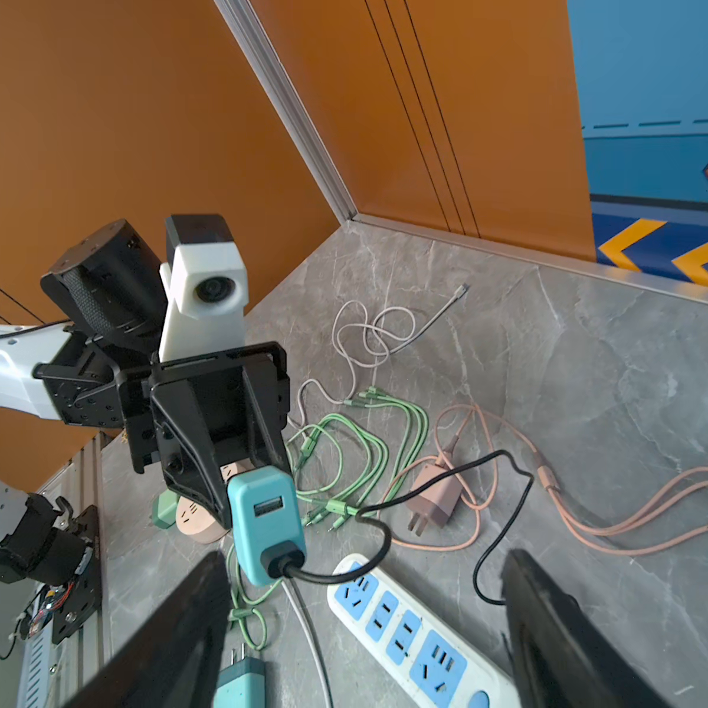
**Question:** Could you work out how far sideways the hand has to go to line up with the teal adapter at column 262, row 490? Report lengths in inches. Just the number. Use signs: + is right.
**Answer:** -1.8

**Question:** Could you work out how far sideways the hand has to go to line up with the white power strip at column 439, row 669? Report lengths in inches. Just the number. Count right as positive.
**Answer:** +2.1

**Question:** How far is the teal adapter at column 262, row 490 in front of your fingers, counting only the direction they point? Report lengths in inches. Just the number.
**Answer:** 2.5

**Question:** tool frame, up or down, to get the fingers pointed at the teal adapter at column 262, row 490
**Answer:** down

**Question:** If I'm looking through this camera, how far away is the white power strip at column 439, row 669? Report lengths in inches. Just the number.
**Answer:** 11.5

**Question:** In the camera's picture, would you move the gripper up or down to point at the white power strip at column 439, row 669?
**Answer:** down

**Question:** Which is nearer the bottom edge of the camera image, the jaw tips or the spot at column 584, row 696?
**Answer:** the spot at column 584, row 696

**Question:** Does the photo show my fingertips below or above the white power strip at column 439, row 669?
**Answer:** above

